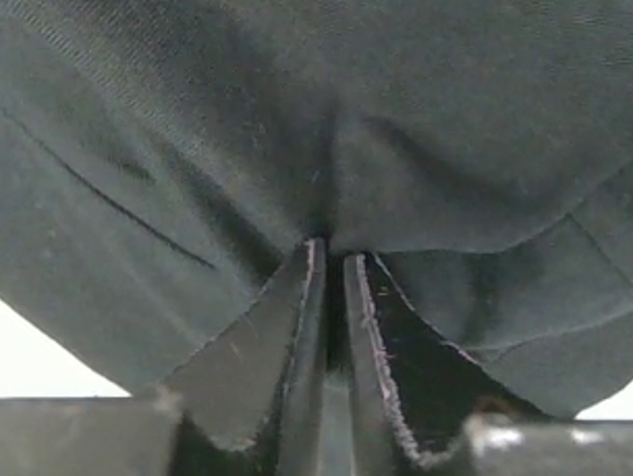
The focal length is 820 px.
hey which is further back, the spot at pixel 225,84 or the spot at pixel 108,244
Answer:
the spot at pixel 108,244
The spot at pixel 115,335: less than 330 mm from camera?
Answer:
yes
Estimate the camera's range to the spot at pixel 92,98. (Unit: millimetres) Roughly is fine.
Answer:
157 mm
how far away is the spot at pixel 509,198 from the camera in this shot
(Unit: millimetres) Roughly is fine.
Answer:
138 mm
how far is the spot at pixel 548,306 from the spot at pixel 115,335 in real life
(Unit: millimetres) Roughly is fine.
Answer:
108 mm
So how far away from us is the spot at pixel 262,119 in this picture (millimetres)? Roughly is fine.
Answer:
143 mm
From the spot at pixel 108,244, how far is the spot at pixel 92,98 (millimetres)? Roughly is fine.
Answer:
40 mm
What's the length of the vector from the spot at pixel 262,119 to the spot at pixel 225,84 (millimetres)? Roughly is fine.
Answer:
9 mm
